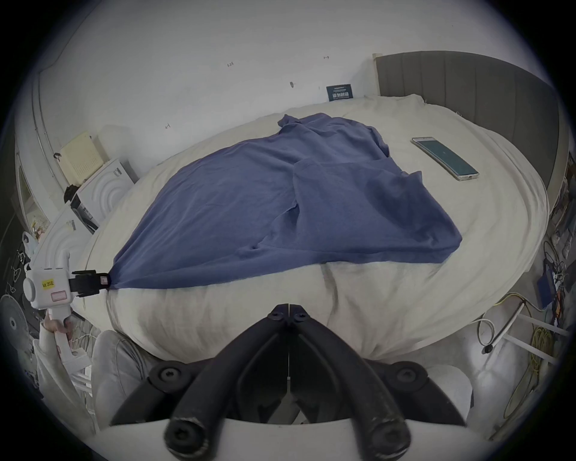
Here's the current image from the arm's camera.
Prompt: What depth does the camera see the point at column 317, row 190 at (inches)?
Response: Its depth is about 8.4 in.

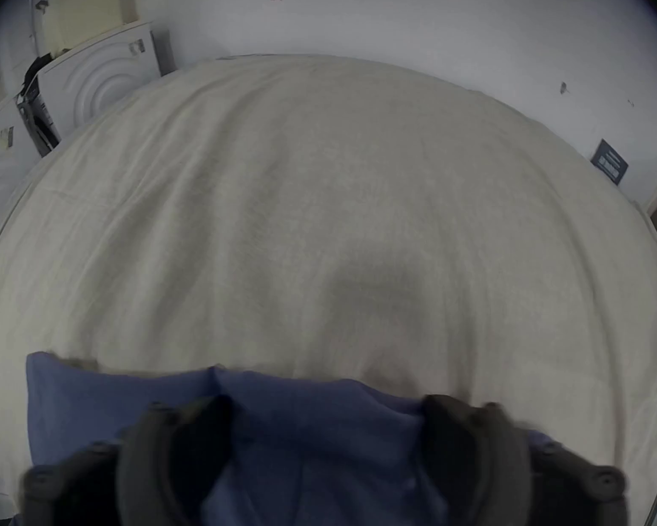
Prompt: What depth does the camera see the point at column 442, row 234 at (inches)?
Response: Its depth is about 5.6 in.

